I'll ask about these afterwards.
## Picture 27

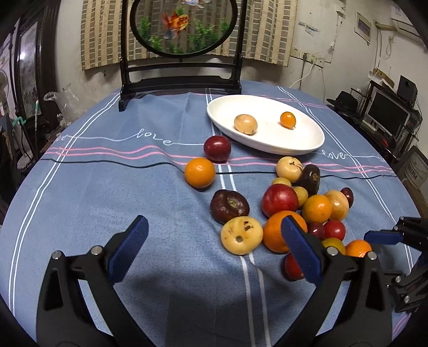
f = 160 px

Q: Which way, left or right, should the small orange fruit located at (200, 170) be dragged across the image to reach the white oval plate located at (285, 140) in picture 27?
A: Right
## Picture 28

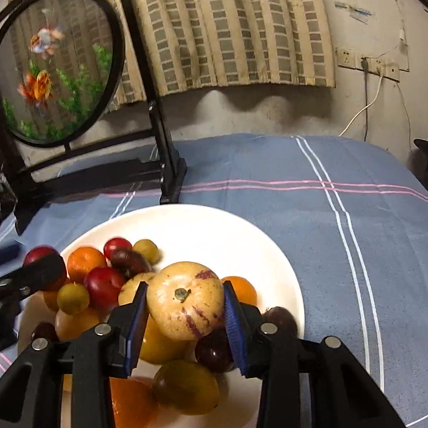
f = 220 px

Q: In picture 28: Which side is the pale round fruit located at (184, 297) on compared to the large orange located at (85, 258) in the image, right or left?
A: Right
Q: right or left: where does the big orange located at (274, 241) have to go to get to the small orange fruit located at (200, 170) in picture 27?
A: Left
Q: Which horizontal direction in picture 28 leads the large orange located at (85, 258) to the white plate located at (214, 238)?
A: Right
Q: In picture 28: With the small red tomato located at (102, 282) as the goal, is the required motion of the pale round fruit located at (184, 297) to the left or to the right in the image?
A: Left
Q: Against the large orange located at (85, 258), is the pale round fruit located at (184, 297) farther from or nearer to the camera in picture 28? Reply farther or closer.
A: Closer
